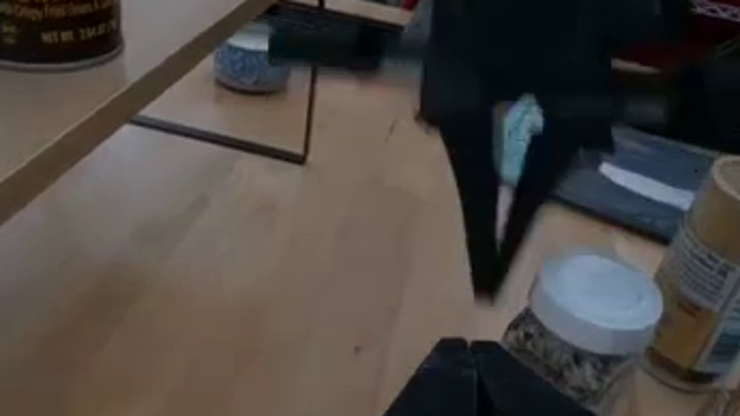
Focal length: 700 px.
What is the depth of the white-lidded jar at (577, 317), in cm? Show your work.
Real size ≈ 4.3 cm
Endpoints: (532, 289), (640, 355)
Size in the image = √((640 − 532)² + (355 − 289)²) = 127 px
Distance = focal length × real size ÷ size in the image = 700 × 4.3 ÷ 127 = 23.7 cm
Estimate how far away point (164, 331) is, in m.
0.33
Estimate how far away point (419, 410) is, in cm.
7.9
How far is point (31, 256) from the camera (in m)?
0.35
